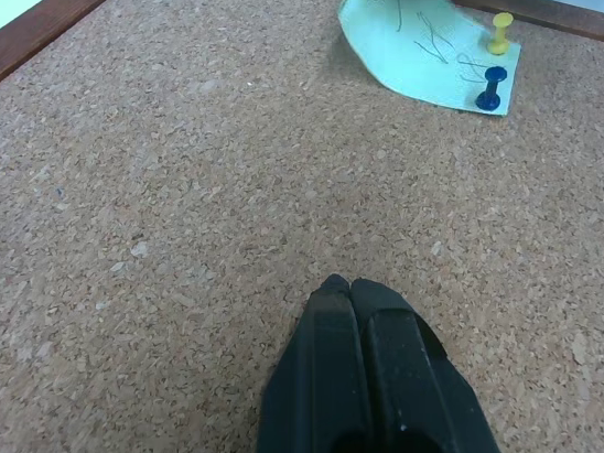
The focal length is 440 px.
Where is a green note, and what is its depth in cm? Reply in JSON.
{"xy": [423, 52], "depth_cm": 16.2}
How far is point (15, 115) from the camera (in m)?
0.13
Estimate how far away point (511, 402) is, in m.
0.10
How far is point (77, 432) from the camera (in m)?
0.09
